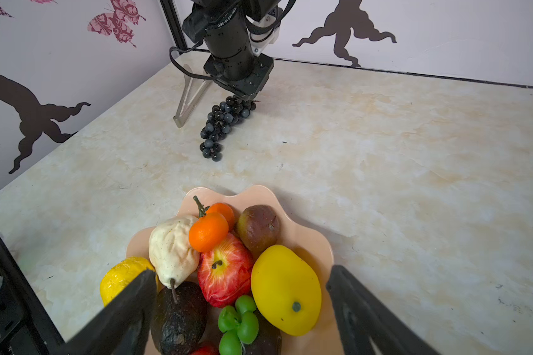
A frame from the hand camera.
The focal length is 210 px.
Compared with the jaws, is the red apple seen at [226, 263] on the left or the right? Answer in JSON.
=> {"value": "left"}
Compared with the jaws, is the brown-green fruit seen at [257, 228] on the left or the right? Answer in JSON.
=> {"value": "right"}
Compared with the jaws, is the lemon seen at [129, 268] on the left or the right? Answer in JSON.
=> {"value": "left"}
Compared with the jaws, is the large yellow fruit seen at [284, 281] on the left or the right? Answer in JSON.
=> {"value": "right"}
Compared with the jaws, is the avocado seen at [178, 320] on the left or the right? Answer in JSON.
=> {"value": "left"}
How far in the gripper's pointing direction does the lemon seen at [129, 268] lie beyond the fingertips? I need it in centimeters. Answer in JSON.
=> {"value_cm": 8.5}
